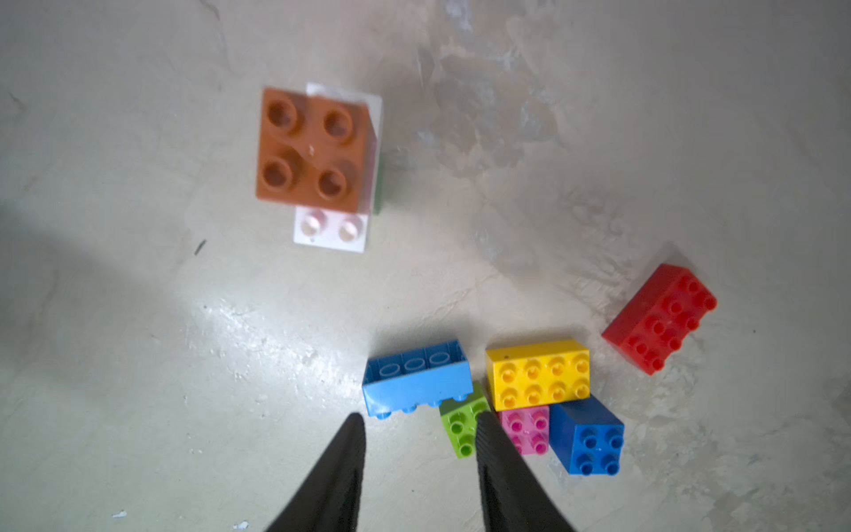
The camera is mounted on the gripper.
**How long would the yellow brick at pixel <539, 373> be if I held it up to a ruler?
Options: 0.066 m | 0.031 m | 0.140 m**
0.066 m

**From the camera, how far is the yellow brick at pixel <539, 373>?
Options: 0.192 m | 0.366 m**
0.192 m

